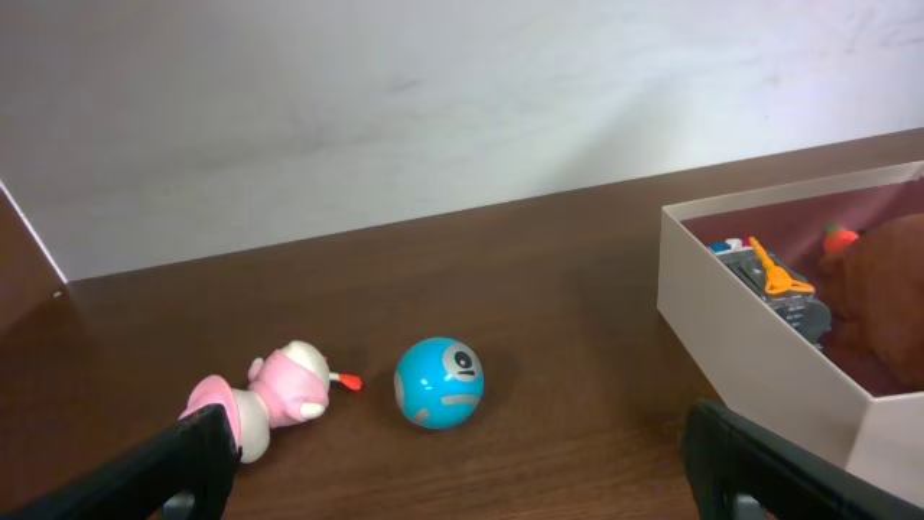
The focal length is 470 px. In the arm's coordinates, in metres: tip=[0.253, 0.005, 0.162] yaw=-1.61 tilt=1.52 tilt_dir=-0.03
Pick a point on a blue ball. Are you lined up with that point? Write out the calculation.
Blue ball: at (439, 383)
Going straight down, the gripper lands: below the picture
Gap right in the picture ≈ -0.035 m
Gap up in the picture ≈ 0.148 m
Picture right, in the arm's axes = (cos(yaw), sin(yaw)) = (cos(-1.61), sin(-1.61)) = (-0.039, -0.999)
Picture up, in the arm's axes = (-sin(yaw), cos(yaw)) = (0.999, -0.039)
Move = gap right * picture right + gap up * picture up = -0.035 * (-0.039, -0.999) + 0.148 * (0.999, -0.039) = (0.149, 0.029) m
Target = tip + move = (0.253, 0.005) + (0.149, 0.029) = (0.402, 0.034) m
Distance to move = sqrt(0.149^2 + 0.029^2) = 0.152 m
Lined up (within 0.02 m)? 0.152 >= 0.02, so no
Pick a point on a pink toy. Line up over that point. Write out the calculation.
Pink toy: at (267, 412)
Going straight down, the gripper lands: below the picture
Gap right in the picture ≈ -0.158 m
Gap up in the picture ≈ 0.160 m
Picture right, in the arm's axes = (cos(yaw), sin(yaw)) = (cos(-1.61), sin(-1.61)) = (-0.039, -0.999)
Picture up, in the arm's axes = (-sin(yaw), cos(yaw)) = (0.999, -0.039)
Move = gap right * picture right + gap up * picture up = -0.158 * (-0.039, -0.999) + 0.160 * (0.999, -0.039) = (0.166, 0.152) m
Target = tip + move = (0.253, 0.005) + (0.166, 0.152) = (0.419, 0.157) m
Distance to move = sqrt(0.166^2 + 0.152^2) = 0.225 m
Lined up before moving (within 0.02 m)? 0.225 >= 0.02, so no
